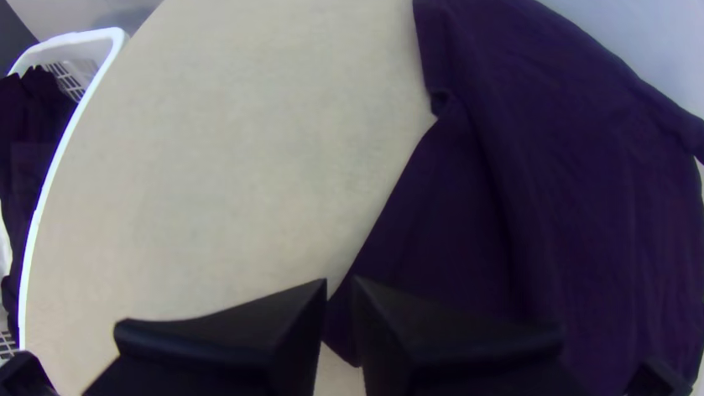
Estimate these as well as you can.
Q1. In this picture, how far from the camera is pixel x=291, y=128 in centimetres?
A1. about 17.4 cm

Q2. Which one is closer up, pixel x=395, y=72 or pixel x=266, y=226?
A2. pixel x=266, y=226

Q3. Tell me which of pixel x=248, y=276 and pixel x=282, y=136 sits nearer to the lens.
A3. pixel x=248, y=276

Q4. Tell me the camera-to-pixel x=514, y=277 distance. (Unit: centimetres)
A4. about 15.6 cm

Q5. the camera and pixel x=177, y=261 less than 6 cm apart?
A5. no

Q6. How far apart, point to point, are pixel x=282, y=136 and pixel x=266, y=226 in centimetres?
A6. about 5.7 cm

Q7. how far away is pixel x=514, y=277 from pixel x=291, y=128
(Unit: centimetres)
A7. about 16.8 cm

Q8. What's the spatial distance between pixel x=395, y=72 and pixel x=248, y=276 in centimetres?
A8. about 16.7 cm

